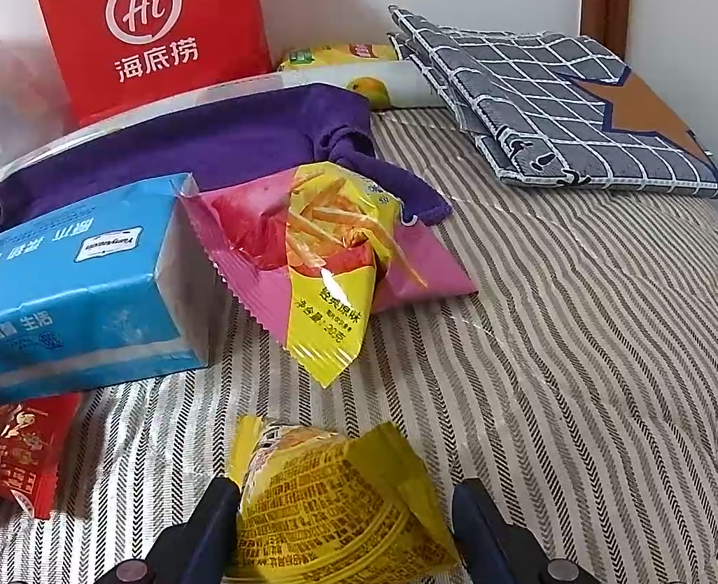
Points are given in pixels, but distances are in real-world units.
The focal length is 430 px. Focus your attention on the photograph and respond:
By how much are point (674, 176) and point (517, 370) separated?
0.253 meters

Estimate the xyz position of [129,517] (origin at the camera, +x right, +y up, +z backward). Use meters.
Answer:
(-0.080, -0.074, -0.118)

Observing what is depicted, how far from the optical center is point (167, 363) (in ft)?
0.520

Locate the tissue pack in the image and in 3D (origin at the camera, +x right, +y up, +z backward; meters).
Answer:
(74, 289), at (-0.100, 0.005, -0.129)

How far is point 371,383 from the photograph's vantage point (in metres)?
0.158

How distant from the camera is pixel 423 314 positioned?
18.5 cm

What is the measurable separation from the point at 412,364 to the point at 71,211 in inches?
6.79

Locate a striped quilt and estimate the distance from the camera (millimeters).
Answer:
(599, 380), 152 millimeters

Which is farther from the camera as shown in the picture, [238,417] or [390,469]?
[238,417]

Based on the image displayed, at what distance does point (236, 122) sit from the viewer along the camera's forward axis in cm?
36.3

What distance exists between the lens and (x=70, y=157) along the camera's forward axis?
346 mm

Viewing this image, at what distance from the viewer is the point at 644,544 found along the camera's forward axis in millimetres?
101

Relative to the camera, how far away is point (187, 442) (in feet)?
0.459

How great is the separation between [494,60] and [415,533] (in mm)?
446

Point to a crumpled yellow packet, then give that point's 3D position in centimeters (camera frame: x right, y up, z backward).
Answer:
[340, 527], at (-0.4, -5.1, -8.3)

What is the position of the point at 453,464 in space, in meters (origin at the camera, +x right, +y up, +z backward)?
(0.032, -0.055, -0.130)

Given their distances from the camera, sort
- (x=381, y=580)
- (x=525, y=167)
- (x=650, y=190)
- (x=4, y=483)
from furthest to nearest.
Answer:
(x=650, y=190), (x=525, y=167), (x=4, y=483), (x=381, y=580)

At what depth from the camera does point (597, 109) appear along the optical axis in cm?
33.7

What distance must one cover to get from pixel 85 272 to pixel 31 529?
0.102 m

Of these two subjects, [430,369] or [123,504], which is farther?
[430,369]
